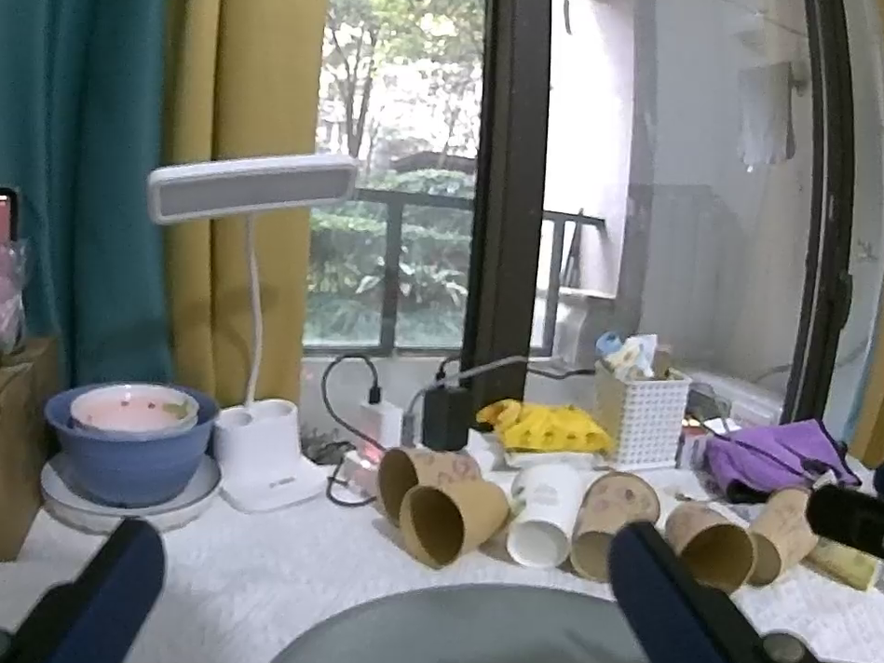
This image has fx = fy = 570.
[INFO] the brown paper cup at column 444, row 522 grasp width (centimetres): 9.1
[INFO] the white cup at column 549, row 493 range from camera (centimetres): 46.3
